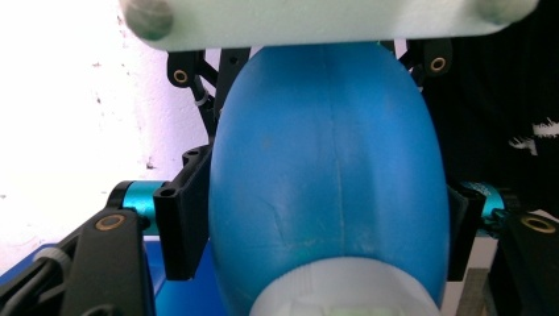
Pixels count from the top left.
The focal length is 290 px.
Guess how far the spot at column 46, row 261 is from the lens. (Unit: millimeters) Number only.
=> 63
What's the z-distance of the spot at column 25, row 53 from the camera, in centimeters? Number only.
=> 24.8
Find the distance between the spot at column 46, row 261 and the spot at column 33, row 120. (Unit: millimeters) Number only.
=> 277
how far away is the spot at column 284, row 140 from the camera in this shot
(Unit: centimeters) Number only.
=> 6.0
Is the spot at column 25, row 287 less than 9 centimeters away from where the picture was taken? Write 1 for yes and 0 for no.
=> 1
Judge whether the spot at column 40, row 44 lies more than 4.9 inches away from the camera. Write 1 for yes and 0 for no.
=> 1
